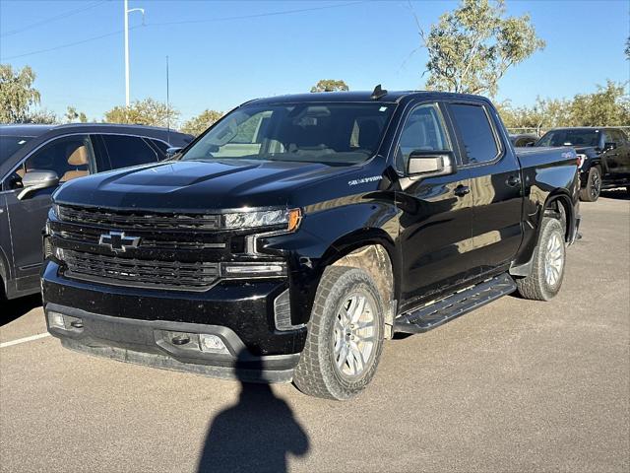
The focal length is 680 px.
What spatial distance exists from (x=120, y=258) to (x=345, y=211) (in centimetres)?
136

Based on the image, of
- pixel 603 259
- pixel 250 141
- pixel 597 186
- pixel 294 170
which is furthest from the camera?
pixel 597 186

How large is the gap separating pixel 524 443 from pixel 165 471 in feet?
6.40

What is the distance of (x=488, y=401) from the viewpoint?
4371mm

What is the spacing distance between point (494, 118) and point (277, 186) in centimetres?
320

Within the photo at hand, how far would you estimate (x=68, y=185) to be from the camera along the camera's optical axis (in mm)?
4387

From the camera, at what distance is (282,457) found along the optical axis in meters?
3.62

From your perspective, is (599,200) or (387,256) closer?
(387,256)

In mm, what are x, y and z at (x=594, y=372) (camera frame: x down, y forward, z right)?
(985, 4898, 2017)

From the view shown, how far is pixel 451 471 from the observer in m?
3.46

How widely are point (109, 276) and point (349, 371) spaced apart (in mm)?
1586

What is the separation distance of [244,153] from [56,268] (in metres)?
1.66

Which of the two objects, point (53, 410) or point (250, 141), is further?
point (250, 141)

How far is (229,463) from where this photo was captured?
3551 mm

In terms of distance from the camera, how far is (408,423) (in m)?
4.04

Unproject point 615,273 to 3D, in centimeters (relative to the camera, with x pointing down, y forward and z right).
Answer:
(45, 833, 370)

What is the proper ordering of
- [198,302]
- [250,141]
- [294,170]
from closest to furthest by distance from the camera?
[198,302]
[294,170]
[250,141]

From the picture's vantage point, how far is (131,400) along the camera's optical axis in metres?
4.39

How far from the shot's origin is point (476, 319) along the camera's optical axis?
633 cm

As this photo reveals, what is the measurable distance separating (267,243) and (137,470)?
1350 millimetres

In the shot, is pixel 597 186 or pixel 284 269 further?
pixel 597 186

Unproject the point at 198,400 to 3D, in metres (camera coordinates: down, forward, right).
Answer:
(1.06, 4.39, -0.76)

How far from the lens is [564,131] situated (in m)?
17.8
